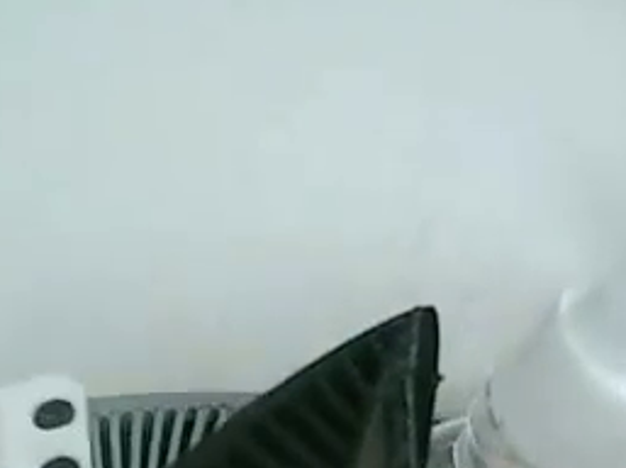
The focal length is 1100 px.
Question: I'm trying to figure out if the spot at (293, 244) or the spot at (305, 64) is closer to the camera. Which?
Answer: The spot at (293, 244)

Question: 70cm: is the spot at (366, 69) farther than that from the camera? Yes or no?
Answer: No

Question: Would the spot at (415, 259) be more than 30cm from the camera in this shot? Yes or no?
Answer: Yes

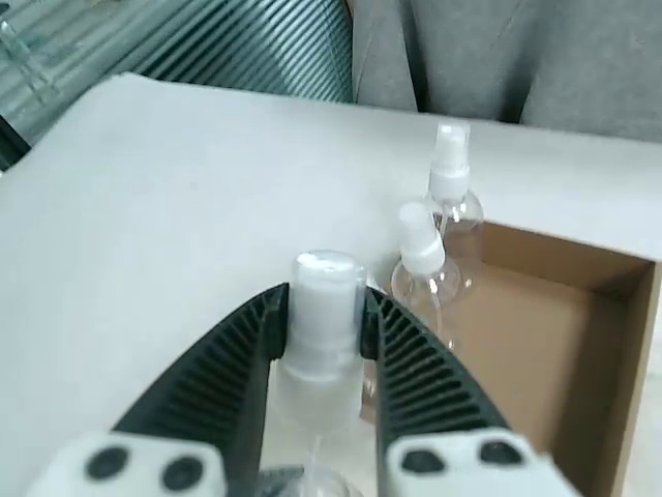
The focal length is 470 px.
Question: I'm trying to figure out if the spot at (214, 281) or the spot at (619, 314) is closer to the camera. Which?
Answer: The spot at (619, 314)

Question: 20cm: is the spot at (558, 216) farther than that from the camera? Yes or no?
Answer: Yes

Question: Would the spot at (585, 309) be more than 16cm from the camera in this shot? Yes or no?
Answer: Yes

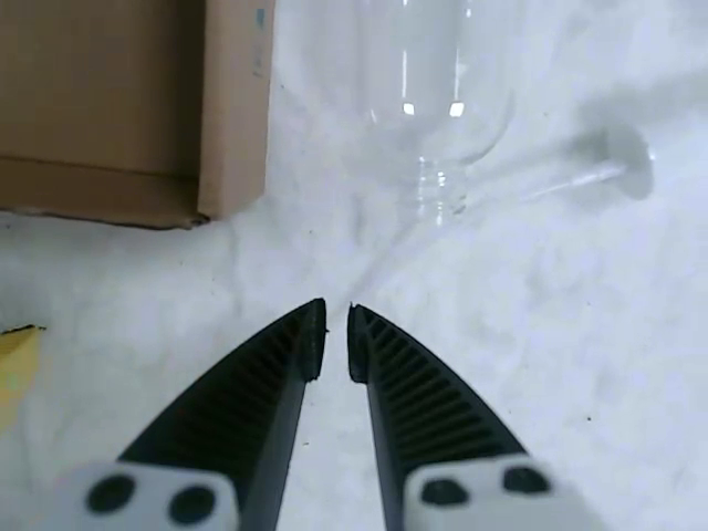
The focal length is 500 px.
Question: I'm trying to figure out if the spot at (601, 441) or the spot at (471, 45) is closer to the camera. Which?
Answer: The spot at (471, 45)

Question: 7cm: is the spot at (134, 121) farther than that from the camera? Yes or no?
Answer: Yes

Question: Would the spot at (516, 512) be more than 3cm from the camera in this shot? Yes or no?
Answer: Yes

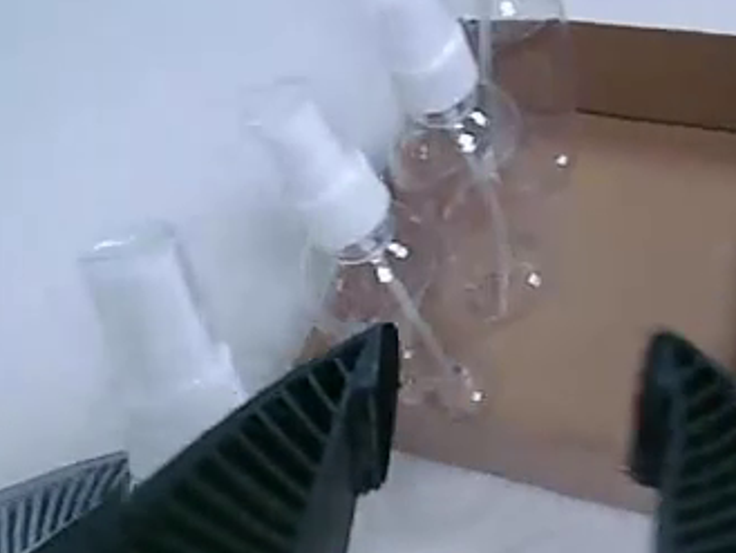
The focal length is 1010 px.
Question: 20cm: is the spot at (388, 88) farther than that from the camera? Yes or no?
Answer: Yes

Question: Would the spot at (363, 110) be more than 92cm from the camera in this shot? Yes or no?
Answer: No

